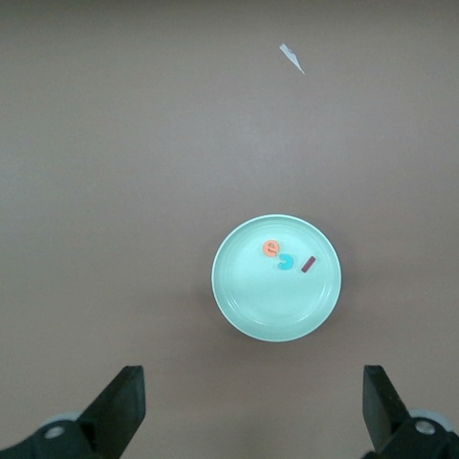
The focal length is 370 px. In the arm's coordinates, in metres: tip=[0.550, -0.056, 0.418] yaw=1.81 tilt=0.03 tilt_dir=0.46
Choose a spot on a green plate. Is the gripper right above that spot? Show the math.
Green plate: at (256, 296)
Going straight down, the gripper lands at: (270, 241)
Gap right in the picture ≈ -0.023 m
Gap up in the picture ≈ -0.088 m
Picture right, in the arm's axes = (cos(yaw), sin(yaw)) = (cos(1.81), sin(1.81)) = (-0.237, 0.972)
Picture up, in the arm's axes = (-sin(yaw), cos(yaw)) = (-0.972, -0.237)
Move = gap right × picture right + gap up × picture up = -0.023 × (-0.237, 0.972) + (-0.088) × (-0.972, -0.237) = (0.091, -0.002) m
New position = tip + move = (0.550, -0.056) + (0.091, -0.002) = (0.641, -0.058) m
Distance to move = √(0.091² + (-0.002)²) = 0.091 m
Lined up (within 0.02 m)? 0.091 ≥ 0.02, so no
